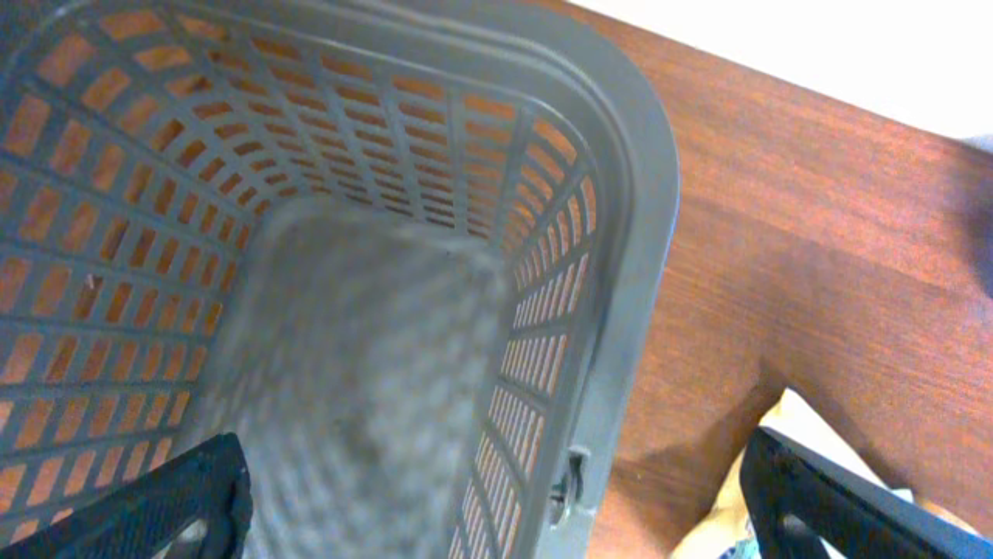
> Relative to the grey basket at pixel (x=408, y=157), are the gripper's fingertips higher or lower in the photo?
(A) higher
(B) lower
(B)
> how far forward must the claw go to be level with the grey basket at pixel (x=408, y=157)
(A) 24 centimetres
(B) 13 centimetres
(A)
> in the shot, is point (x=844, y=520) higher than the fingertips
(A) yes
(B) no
(B)
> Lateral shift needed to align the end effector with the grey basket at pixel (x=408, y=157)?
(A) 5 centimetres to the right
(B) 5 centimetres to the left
(B)
